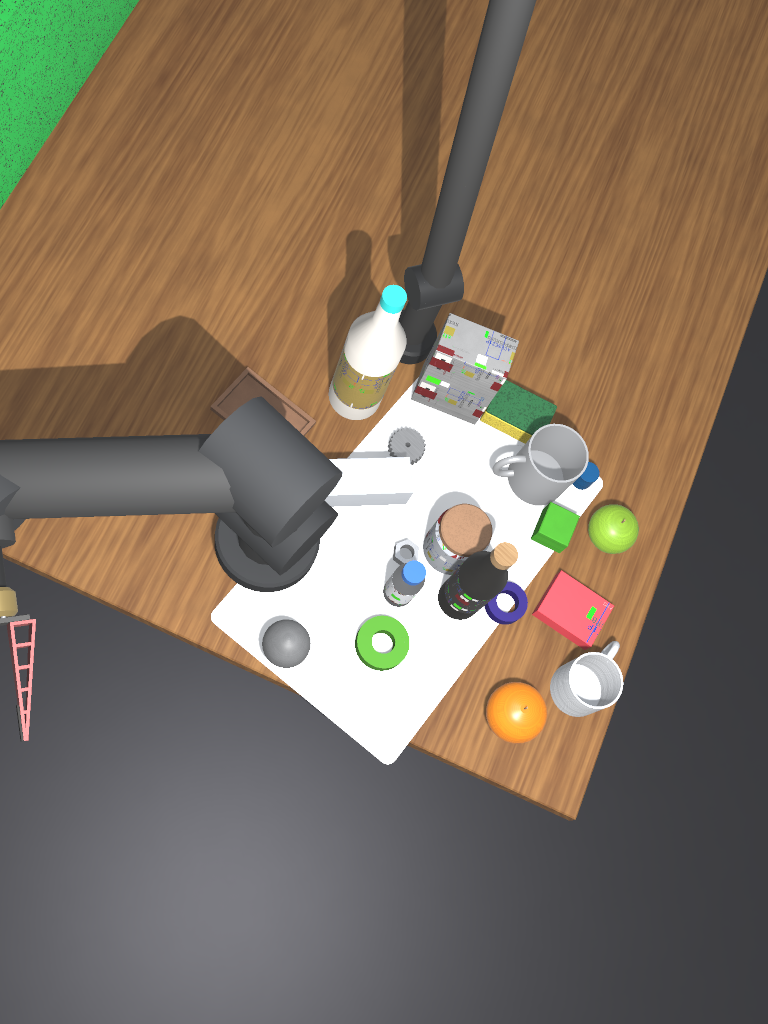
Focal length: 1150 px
<question>Report the depth value at the sponge at (518, 412). I need it in feet.</question>
<answer>Looks like 5.4 feet.</answer>
<question>What is the true 3D distance from the bottle at (404, 583) to the box at (464, 369) in feet?</question>
<answer>My estimate is 1.0 feet.</answer>
<question>Which is closer: point (126, 242), point (197, 995)?</question>
<answer>Pretty sure it's point (126, 242).</answer>
<question>distance camera point (566, 699)
I need it in feet.</question>
<answer>That's 5.0 feet.</answer>
<question>Relative to the camera, is the cylinder at (587, 477) nearer than point (122, 700)? Write 1 for yes and 0 for no.</question>
<answer>1</answer>
